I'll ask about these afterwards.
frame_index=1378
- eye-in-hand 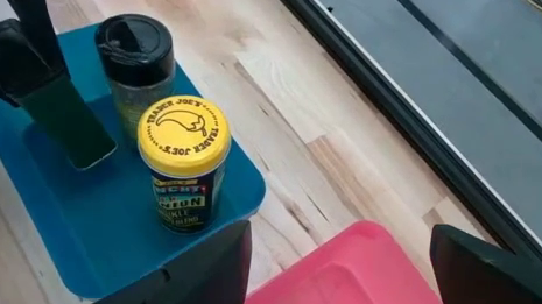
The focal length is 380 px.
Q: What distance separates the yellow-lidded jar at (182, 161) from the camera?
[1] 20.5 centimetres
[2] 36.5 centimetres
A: [1] 20.5 centimetres
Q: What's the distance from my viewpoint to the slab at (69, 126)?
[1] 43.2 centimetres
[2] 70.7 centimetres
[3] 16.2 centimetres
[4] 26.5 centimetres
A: [4] 26.5 centimetres
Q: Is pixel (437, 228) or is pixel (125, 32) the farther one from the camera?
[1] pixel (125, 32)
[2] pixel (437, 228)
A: [1] pixel (125, 32)
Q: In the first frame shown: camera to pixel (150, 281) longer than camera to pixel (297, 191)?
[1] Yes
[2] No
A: [2] No
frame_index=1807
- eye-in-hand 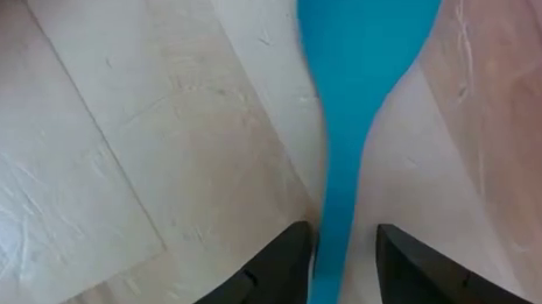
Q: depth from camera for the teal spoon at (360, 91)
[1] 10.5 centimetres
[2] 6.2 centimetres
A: [1] 10.5 centimetres
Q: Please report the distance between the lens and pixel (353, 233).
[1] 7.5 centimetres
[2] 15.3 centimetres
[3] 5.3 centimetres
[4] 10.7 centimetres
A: [4] 10.7 centimetres
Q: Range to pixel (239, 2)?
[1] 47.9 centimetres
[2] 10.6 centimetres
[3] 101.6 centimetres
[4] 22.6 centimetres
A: [2] 10.6 centimetres
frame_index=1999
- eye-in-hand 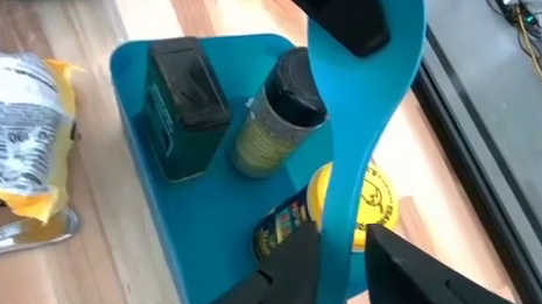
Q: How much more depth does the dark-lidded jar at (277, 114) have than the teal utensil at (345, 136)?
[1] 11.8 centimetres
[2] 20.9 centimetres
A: [1] 11.8 centimetres
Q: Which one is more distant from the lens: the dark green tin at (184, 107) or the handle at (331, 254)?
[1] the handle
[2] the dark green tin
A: [2] the dark green tin
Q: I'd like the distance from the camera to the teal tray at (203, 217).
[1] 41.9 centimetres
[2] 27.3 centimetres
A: [2] 27.3 centimetres
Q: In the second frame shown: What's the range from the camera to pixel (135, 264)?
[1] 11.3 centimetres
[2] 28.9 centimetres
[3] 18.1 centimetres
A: [1] 11.3 centimetres
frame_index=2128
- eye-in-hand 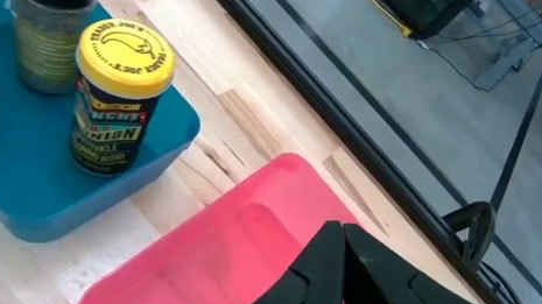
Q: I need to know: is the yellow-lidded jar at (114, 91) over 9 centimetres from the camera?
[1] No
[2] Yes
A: [2] Yes
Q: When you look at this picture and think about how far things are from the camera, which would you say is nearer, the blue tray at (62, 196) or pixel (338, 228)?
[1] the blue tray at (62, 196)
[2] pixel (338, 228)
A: [2] pixel (338, 228)
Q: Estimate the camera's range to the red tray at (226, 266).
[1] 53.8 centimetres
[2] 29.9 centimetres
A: [2] 29.9 centimetres
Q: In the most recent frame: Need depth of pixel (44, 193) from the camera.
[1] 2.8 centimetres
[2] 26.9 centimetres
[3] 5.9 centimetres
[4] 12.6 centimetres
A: [2] 26.9 centimetres
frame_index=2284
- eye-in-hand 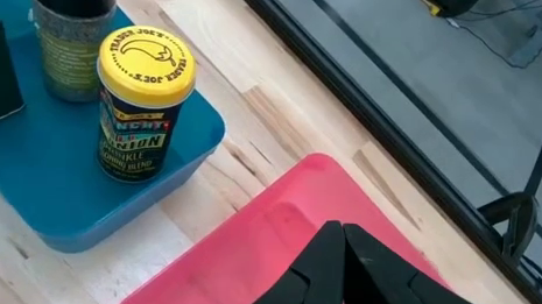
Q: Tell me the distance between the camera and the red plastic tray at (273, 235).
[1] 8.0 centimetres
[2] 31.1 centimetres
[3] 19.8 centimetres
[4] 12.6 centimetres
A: [2] 31.1 centimetres
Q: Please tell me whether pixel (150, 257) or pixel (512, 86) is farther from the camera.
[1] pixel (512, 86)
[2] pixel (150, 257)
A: [1] pixel (512, 86)
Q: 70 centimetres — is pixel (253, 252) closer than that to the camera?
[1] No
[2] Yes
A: [2] Yes
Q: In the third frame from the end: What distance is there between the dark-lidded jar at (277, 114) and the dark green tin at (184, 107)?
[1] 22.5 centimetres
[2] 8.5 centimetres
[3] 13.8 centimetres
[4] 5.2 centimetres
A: [4] 5.2 centimetres
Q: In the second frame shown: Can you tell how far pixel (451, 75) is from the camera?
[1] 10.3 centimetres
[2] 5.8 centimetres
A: [1] 10.3 centimetres
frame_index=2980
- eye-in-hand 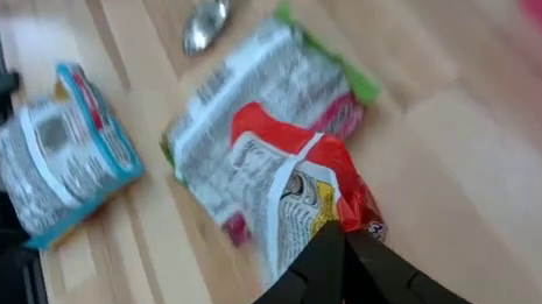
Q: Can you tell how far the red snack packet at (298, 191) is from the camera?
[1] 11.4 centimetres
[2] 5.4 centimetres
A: [1] 11.4 centimetres
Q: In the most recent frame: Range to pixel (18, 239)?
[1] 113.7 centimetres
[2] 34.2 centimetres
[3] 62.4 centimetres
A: [2] 34.2 centimetres
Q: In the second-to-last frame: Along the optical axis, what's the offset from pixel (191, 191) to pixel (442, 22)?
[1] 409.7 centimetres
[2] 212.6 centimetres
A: [2] 212.6 centimetres
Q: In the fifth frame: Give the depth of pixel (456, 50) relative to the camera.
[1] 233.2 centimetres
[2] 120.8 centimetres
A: [1] 233.2 centimetres
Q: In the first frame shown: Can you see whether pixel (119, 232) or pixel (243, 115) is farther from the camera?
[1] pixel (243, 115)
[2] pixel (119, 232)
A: [1] pixel (243, 115)
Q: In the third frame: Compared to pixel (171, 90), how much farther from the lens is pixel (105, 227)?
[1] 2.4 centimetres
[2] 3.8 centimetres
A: [2] 3.8 centimetres
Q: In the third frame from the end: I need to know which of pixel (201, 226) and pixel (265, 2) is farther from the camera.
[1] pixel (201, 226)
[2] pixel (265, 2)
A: [2] pixel (265, 2)
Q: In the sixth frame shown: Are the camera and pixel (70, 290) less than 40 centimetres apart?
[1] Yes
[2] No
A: [1] Yes
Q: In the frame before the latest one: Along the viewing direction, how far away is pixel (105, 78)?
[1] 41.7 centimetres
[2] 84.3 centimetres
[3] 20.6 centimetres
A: [3] 20.6 centimetres
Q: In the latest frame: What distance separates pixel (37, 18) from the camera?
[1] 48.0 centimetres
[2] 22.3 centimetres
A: [1] 48.0 centimetres
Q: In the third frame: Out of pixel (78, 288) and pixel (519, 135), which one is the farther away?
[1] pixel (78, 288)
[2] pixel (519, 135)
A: [2] pixel (519, 135)
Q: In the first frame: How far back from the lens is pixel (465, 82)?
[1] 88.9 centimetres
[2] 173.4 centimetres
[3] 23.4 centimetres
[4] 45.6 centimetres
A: [2] 173.4 centimetres
